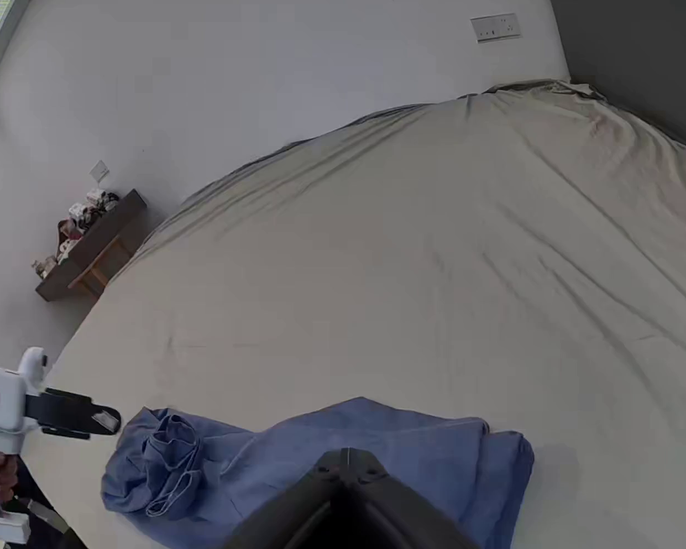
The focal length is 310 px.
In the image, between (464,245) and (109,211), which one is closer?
(464,245)

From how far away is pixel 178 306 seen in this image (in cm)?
62.8

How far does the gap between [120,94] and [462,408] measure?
6.471 ft

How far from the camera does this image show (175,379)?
440 mm

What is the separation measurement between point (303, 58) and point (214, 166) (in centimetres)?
72.4

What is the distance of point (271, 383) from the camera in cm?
35.3

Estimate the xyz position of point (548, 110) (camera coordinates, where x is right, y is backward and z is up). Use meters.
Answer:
(0.572, -0.708, 0.494)

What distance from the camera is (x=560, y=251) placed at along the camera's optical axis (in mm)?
328

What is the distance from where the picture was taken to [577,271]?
294 mm

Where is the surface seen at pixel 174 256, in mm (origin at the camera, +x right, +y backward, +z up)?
(-527, -907, 70)

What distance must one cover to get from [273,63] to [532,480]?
1499mm

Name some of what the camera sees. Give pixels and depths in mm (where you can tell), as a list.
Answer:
- shirt (391, 449)
- wooden shelf (91, 256): 1332 mm

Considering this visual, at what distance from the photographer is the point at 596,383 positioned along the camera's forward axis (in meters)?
0.202

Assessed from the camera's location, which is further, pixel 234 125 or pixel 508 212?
pixel 234 125

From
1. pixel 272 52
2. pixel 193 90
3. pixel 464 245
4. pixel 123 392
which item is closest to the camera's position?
pixel 464 245

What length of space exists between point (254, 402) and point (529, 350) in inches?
12.00

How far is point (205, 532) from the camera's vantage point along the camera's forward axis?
0.200 m

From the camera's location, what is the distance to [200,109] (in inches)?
51.57
